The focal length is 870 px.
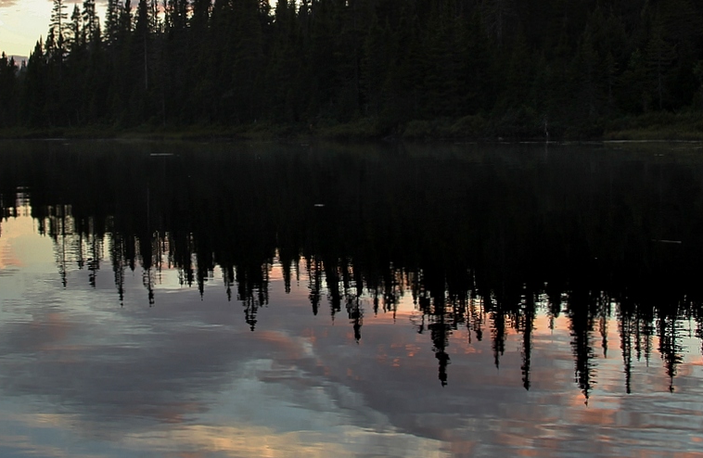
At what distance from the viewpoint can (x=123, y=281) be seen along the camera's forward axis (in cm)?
1456

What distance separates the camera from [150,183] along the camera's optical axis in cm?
3587

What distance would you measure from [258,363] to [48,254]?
9.26 meters

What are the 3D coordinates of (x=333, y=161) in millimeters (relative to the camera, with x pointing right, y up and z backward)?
(-1136, 3978, -51583)

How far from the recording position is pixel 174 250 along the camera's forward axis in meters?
17.7

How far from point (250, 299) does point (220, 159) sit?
43680 mm

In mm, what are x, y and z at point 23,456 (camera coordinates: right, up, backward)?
(-2584, -1794, -6796)

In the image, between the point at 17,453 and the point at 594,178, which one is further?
the point at 594,178

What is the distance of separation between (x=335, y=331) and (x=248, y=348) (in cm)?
130

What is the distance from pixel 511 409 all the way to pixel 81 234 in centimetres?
1441

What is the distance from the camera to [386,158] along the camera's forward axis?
2195 inches

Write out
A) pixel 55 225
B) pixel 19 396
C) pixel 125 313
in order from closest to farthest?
pixel 19 396
pixel 125 313
pixel 55 225

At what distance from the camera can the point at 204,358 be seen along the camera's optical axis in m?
9.84

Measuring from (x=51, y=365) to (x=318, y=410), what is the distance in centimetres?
319

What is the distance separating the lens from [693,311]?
41.0 feet

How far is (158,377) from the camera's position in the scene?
906cm

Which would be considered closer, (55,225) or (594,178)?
(55,225)

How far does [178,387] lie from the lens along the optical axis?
8.78 m

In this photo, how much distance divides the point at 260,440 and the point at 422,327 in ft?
14.2

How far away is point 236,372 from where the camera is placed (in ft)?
30.6

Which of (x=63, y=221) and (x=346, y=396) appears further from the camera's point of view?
(x=63, y=221)

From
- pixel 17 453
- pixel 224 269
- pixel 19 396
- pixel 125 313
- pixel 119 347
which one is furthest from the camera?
pixel 224 269

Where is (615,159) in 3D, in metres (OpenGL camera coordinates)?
(14.48, 3.92, -50.31)
